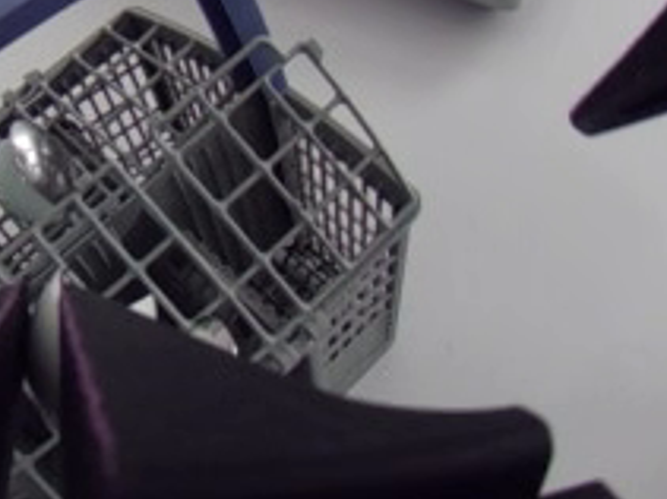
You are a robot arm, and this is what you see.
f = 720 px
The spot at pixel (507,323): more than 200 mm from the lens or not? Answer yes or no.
yes
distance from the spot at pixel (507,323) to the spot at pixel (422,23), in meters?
0.185
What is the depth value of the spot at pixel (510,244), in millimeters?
344
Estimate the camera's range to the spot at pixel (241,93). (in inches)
9.0
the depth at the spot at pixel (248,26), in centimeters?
21.0
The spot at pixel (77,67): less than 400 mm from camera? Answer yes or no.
yes
